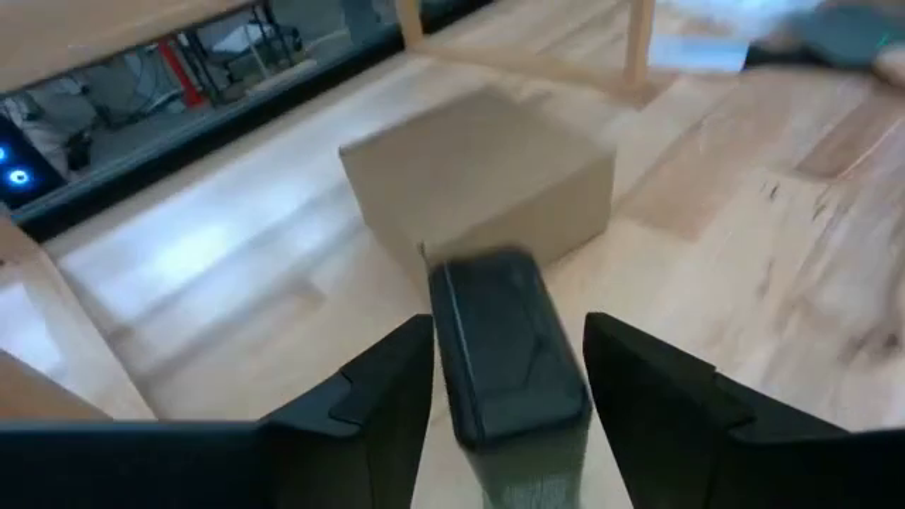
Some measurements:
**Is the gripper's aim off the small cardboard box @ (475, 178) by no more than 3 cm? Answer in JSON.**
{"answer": true}

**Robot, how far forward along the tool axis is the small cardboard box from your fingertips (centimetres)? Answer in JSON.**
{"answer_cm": 12.7}

